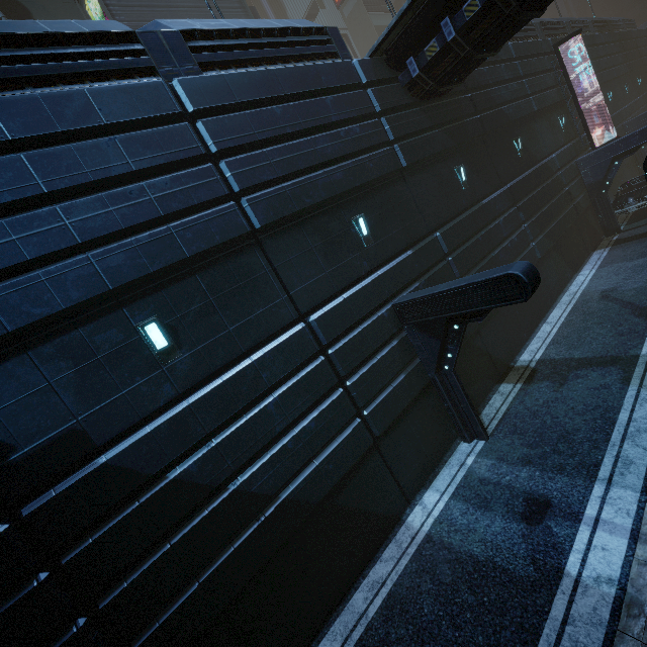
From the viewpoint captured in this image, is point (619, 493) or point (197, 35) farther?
point (197, 35)

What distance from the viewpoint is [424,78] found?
34.4 ft

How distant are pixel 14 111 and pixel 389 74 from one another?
10.3 m

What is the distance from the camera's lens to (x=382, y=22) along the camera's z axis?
38.9 m

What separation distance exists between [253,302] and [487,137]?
44.1 feet

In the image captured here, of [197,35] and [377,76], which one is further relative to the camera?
[377,76]

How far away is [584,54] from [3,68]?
32541 mm

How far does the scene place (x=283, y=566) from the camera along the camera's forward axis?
6.87m

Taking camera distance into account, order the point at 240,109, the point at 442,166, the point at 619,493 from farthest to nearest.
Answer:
the point at 442,166 > the point at 240,109 > the point at 619,493

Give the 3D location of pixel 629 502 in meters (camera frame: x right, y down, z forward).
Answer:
(5.97, 3.50, 6.31)

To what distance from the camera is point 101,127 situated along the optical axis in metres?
6.10

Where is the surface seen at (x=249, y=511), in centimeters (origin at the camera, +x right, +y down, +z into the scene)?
(-148, 375, 646)

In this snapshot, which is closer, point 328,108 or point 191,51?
point 191,51

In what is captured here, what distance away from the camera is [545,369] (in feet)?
36.8

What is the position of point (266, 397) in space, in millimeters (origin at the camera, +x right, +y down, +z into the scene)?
(-1249, 1625, 7074)

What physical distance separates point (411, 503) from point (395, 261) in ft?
22.7

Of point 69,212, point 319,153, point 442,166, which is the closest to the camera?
point 69,212

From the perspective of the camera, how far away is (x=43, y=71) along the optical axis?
20.0ft

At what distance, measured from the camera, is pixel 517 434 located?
9.27m

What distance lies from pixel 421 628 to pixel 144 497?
574cm

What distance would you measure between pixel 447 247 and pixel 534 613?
9.44m

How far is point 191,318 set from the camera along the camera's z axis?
662 cm

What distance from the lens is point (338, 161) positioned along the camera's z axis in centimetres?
917
